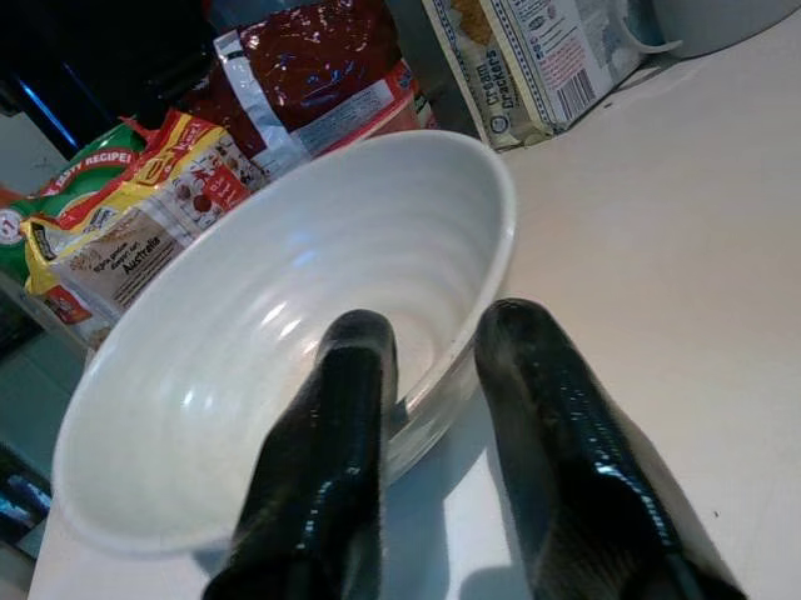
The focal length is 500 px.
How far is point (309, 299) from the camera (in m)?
0.218
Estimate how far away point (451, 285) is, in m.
0.181
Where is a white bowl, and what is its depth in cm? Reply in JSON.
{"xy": [393, 225], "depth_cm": 20.0}
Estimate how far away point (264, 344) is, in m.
0.217
